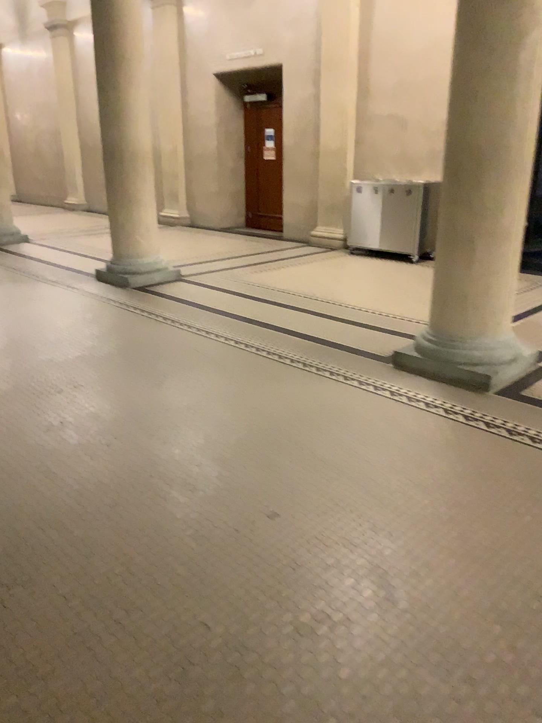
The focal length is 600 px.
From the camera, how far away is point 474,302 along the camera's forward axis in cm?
386

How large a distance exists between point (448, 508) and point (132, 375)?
232 centimetres

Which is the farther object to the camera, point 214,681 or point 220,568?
point 220,568

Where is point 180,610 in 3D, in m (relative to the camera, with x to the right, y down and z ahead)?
(-0.30, 0.86, 2.00)

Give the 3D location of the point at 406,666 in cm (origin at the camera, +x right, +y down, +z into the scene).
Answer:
(40, 93, 177)

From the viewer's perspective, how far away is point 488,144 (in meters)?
3.54

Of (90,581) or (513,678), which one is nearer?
(513,678)

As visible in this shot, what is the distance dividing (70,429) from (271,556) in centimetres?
157

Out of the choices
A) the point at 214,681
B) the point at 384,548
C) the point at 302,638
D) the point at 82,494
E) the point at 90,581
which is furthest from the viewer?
the point at 82,494

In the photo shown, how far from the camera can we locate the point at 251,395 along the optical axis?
377 cm

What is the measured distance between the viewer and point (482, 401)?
3.68 metres

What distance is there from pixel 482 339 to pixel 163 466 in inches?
88.1

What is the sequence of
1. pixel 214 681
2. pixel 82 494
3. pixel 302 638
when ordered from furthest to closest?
pixel 82 494, pixel 302 638, pixel 214 681

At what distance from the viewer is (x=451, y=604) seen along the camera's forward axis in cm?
202

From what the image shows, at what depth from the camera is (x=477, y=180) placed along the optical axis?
11.9 feet

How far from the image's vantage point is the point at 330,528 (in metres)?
2.43

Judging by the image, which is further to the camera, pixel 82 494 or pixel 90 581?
pixel 82 494

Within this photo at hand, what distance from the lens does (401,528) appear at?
2430 millimetres

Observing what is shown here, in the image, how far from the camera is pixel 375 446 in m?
3.12

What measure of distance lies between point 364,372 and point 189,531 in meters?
2.10

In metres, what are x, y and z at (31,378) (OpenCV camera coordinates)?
(-1.61, 0.17, 4.03)

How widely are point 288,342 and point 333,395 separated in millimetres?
1109

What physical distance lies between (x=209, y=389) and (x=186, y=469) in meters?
1.00
